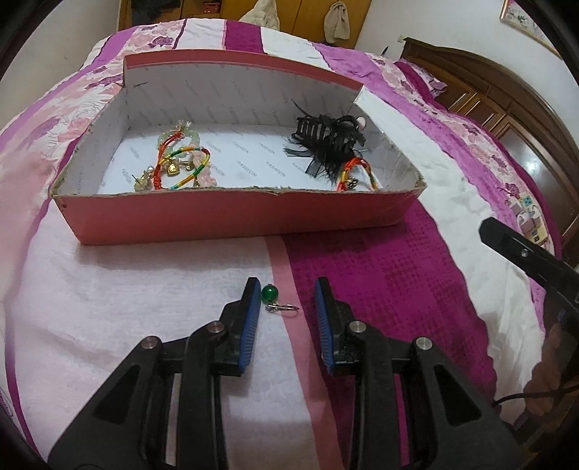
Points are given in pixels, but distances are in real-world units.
measured distance point (136, 317) to point (150, 322):
0.9 cm
camera distance difference the black hair clip near (325, 137) vs point (302, 241):
5.7 cm
greater camera distance (point (214, 206), point (215, 88)):
Point (215, 88)
green bead position in the image:
(270, 293)
red box in frame:
Yes
